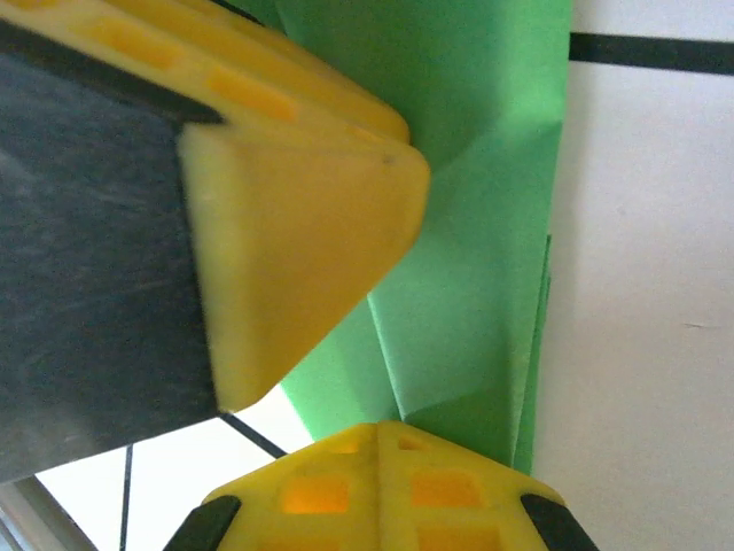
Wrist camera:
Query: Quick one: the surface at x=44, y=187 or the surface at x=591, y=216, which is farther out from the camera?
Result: the surface at x=591, y=216
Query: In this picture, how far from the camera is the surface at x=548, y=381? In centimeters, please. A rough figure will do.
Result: 8 centimetres
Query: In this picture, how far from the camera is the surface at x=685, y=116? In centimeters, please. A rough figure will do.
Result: 6 centimetres
